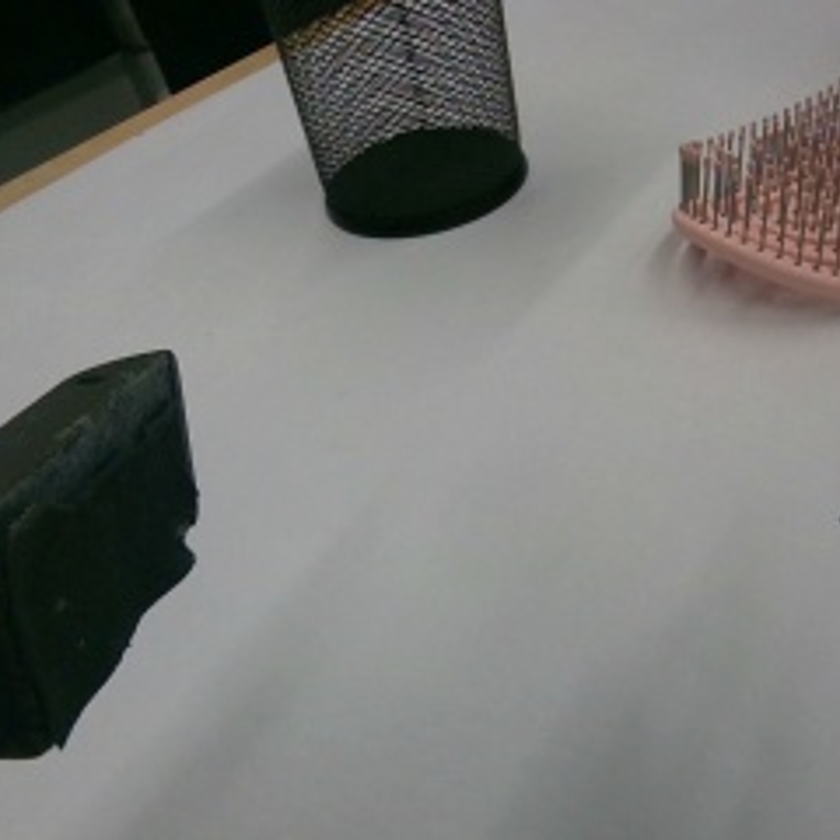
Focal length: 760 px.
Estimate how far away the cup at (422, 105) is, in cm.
27.5
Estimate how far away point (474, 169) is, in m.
0.276
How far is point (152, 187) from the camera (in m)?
0.366
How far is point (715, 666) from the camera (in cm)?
13.9
